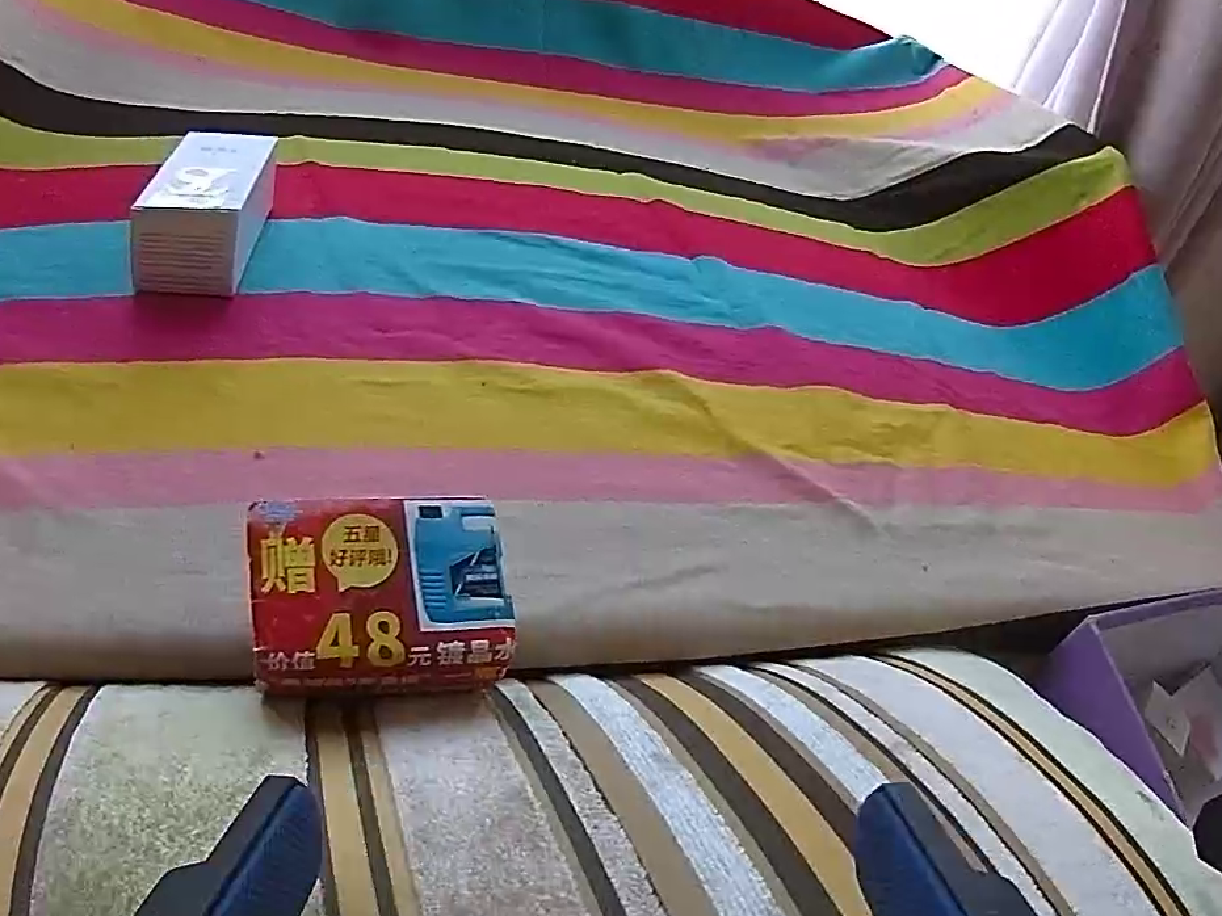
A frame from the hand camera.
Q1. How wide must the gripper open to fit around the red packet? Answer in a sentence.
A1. The span of the red packet from edge to edge is 5.6 centimeters.

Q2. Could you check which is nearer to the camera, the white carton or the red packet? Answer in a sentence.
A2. Of the white carton and the red packet, the lower depth value goes to the red packet.

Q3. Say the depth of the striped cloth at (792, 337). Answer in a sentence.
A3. The striped cloth at (792, 337) appears at a camera distance of 36.2 centimeters.

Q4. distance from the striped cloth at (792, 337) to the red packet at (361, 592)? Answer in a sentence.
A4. The actual distance between the striped cloth at (792, 337) and the red packet at (361, 592) is close to 26.8 centimeters.

